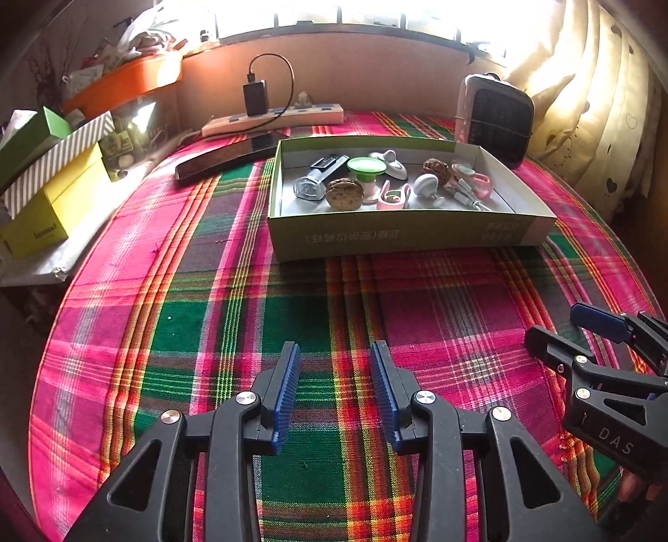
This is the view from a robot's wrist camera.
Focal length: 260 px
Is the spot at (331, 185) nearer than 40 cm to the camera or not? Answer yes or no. Yes.
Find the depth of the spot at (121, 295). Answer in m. 0.151 m.
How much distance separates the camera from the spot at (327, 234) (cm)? That's 15.4 cm.
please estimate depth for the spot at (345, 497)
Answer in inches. Roughly 3.2 in.
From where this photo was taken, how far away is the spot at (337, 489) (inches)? 3.4 in.
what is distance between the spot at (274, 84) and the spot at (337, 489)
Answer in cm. Estimated: 65.2 cm.
